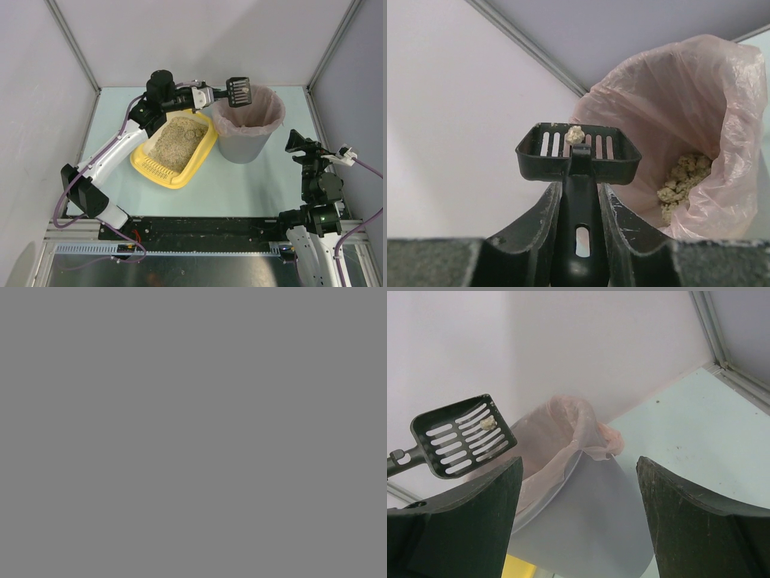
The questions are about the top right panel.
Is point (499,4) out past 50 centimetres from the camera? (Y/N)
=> Y
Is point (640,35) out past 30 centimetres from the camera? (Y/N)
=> Y
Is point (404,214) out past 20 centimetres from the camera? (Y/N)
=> Y
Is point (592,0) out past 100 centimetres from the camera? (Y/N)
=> N
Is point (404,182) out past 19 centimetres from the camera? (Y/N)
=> Y
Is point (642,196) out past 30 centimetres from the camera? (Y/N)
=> Y
